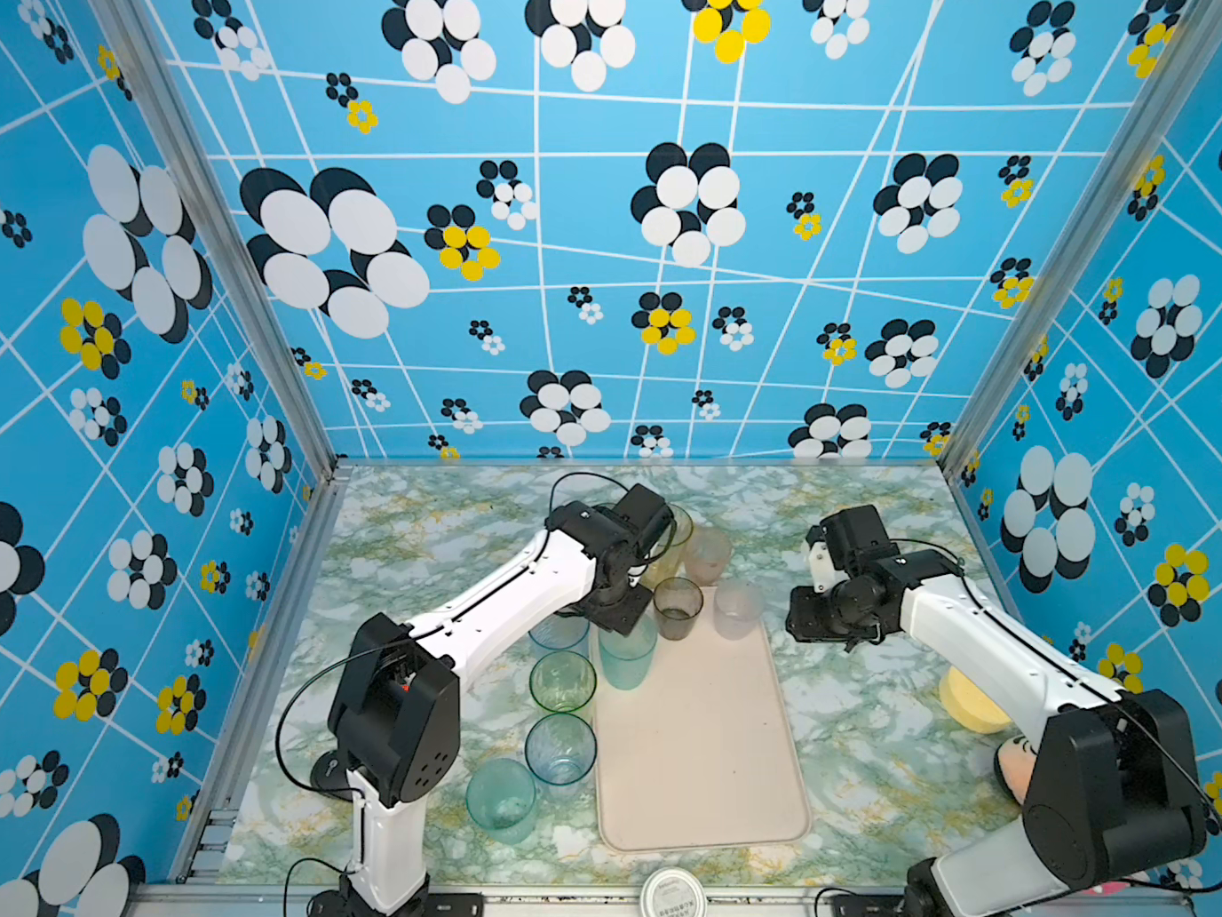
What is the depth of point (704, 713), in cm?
92.0
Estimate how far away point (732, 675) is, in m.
0.949
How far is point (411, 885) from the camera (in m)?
0.643
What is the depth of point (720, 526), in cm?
113.5
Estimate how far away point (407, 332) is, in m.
1.065
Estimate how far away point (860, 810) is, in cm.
83.8
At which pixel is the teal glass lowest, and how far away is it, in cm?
(503, 798), 83.9 cm
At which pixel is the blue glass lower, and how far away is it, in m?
(559, 755), 0.860 m
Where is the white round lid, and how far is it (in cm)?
(674, 904), 71.5 cm
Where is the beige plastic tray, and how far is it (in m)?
(687, 757), 0.877 m
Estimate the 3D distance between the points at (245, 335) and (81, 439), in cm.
36.9
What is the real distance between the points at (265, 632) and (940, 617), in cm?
97.8
